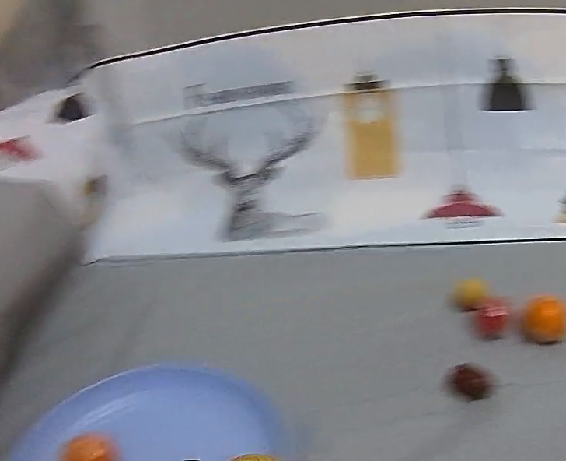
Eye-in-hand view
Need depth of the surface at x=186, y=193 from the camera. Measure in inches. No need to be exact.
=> 29
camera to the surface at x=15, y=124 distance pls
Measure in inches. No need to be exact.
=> 27
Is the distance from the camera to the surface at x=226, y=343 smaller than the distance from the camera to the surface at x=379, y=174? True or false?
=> True
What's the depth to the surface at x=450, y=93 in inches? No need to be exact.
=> 26
